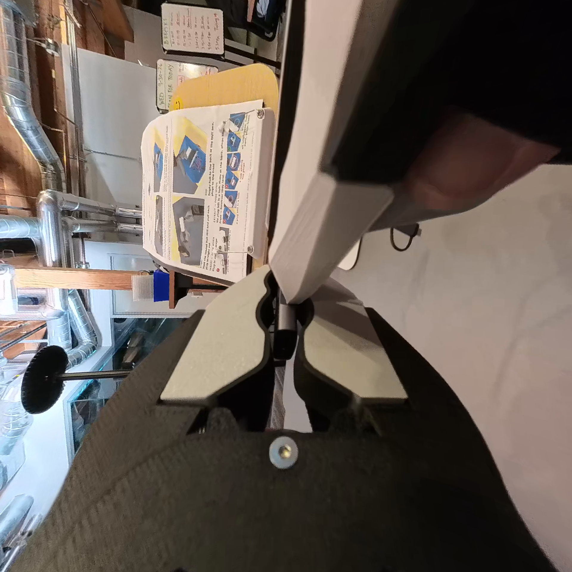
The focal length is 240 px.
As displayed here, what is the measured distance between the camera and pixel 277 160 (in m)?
0.076

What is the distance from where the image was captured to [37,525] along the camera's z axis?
8.959 feet

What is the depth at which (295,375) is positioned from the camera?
8.6cm

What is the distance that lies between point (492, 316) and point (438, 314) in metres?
0.052

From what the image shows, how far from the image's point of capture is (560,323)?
167 millimetres

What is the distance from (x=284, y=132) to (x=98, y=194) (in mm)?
5066

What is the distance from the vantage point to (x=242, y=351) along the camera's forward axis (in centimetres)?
7.6

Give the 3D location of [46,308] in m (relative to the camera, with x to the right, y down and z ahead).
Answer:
(-2.547, 0.236, 2.553)

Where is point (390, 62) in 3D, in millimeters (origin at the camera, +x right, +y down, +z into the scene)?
(12, -25, 27)

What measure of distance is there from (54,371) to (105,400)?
355.6 centimetres

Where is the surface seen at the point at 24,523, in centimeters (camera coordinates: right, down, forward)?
(-298.1, 271.5, 273.9)

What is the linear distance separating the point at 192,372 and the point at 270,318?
0.142 feet

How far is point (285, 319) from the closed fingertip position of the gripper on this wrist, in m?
0.057

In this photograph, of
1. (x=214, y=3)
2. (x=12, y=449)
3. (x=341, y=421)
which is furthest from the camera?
(x=12, y=449)

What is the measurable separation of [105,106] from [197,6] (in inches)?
140.15

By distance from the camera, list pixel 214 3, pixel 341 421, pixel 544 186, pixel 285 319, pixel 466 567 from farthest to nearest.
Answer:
1. pixel 214 3
2. pixel 544 186
3. pixel 285 319
4. pixel 341 421
5. pixel 466 567

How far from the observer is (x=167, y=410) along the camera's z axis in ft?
0.198

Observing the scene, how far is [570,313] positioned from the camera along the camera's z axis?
163mm

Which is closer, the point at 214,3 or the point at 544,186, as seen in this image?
the point at 544,186

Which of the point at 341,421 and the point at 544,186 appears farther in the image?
the point at 544,186

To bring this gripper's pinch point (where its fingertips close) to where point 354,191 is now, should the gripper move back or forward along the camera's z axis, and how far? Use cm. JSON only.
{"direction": "back", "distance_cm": 10.1}

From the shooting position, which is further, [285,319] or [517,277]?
[517,277]

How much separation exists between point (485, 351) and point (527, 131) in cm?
24.0

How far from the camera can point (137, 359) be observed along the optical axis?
4.779 metres

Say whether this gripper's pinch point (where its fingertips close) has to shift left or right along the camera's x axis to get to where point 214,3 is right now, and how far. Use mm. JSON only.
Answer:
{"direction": "left", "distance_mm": 660}

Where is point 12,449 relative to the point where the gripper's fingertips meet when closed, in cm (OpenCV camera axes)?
(-273.3, 163.7, 225.1)

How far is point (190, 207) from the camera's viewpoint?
44.6 centimetres
